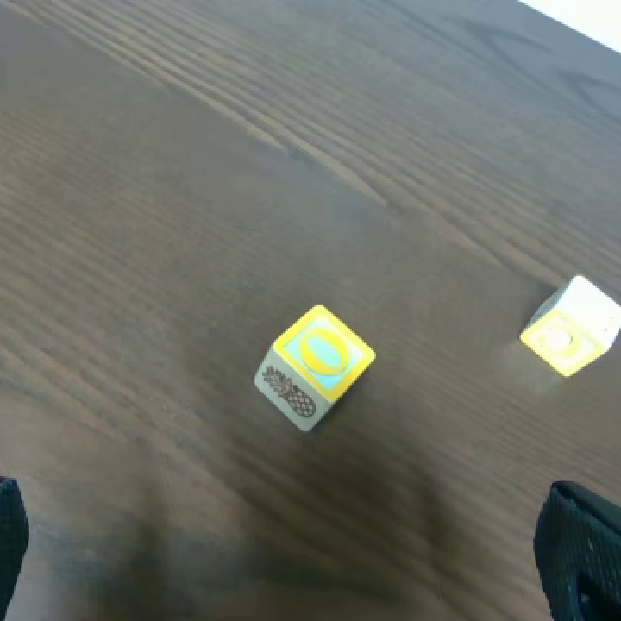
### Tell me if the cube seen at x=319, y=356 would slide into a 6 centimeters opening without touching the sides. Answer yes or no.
Yes

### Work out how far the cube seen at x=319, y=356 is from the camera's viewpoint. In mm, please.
197

